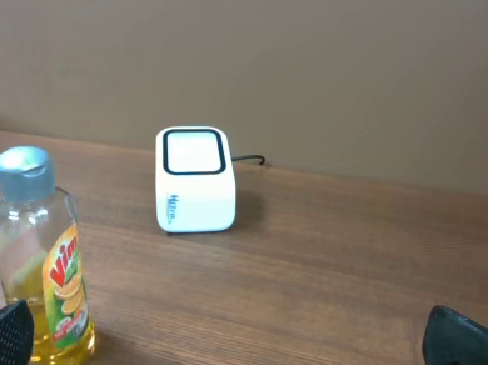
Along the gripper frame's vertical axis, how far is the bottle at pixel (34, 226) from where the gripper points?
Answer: down: 5.8 cm
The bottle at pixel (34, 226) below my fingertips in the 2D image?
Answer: no
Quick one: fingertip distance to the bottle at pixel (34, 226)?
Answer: 18.9 cm
